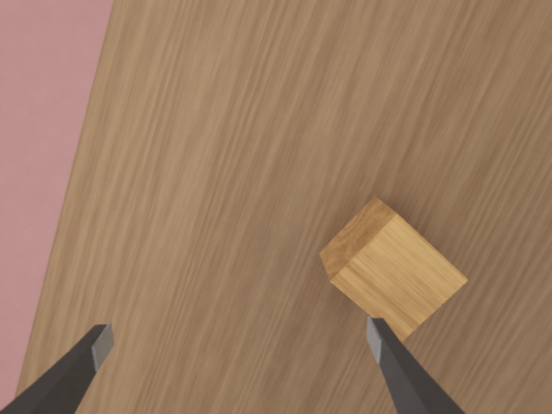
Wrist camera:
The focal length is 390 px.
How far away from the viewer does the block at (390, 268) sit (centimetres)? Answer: About 19.6 cm.
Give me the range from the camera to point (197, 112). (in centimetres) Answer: About 21.5 cm.
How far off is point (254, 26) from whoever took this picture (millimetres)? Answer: About 205 mm.
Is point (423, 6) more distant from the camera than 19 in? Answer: No.
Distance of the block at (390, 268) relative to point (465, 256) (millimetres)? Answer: About 75 mm.
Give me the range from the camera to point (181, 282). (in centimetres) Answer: About 24.0 cm.
